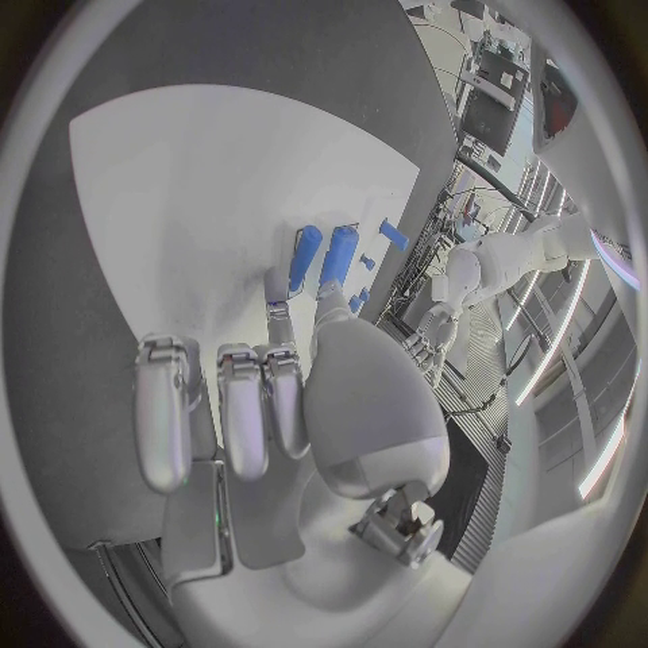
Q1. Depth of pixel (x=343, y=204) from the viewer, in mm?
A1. 157

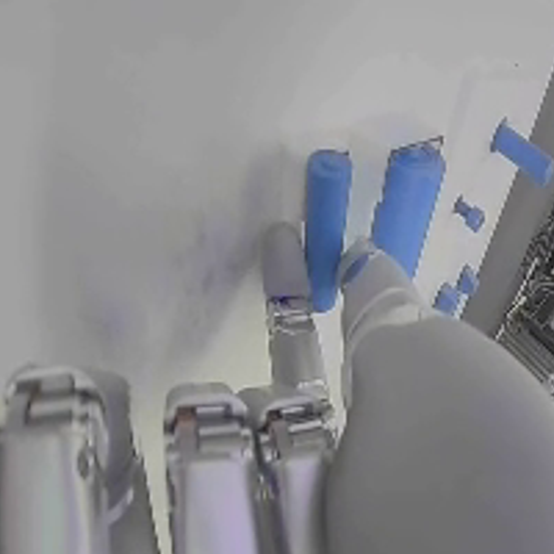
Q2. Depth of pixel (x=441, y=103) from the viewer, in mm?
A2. 169

